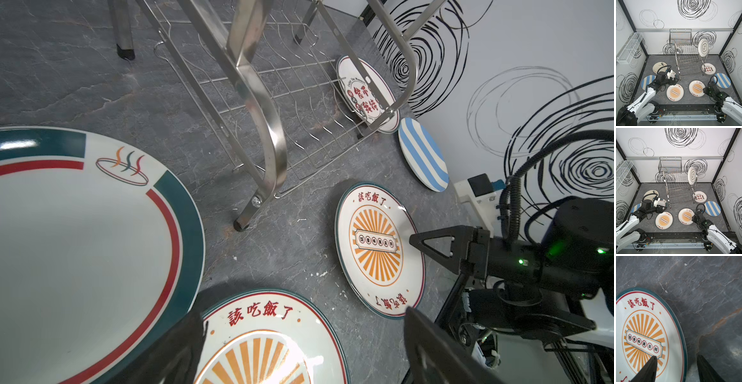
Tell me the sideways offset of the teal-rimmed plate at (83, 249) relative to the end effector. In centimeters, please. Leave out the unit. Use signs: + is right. -17.6
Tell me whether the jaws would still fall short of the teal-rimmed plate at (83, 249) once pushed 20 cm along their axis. no
